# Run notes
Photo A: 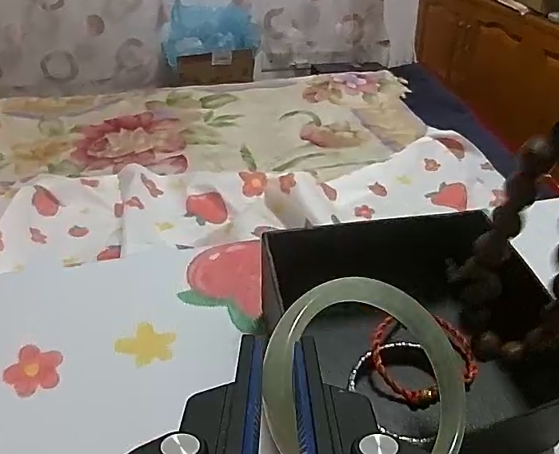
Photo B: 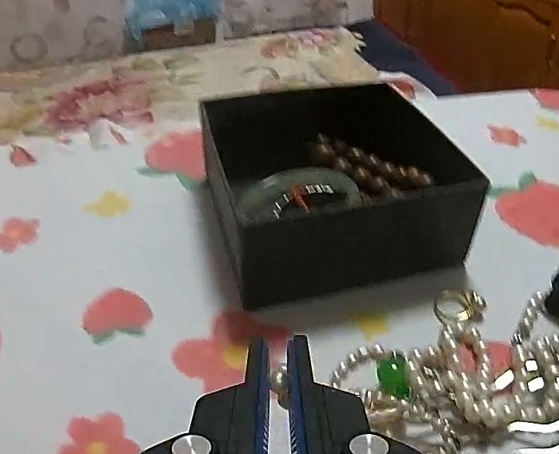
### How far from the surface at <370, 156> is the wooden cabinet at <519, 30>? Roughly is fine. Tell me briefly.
They're about 1.49 metres apart.

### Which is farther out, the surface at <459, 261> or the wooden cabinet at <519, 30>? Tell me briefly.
The wooden cabinet at <519, 30> is farther.

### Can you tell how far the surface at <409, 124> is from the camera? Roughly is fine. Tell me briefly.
0.30 metres from the camera.

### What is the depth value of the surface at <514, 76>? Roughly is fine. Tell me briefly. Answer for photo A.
About 1.62 metres from the camera.

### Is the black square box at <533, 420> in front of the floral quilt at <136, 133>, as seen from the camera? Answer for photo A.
yep

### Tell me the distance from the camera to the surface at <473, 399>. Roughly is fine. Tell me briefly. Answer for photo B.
Depth: 0.19 metres.

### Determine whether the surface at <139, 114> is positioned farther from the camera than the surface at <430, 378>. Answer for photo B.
yep

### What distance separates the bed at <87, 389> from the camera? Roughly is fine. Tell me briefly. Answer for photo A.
I'd say 0.23 metres.

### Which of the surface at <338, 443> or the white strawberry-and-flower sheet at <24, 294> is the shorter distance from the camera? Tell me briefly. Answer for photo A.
The surface at <338, 443> is nearer.

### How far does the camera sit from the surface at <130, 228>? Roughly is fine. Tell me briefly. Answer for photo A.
Roughly 0.70 metres.

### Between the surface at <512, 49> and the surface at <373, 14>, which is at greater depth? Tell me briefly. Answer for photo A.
The surface at <373, 14>, it's more distant.

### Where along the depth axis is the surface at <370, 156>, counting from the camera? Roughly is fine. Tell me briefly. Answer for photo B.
Roughly 0.33 metres.

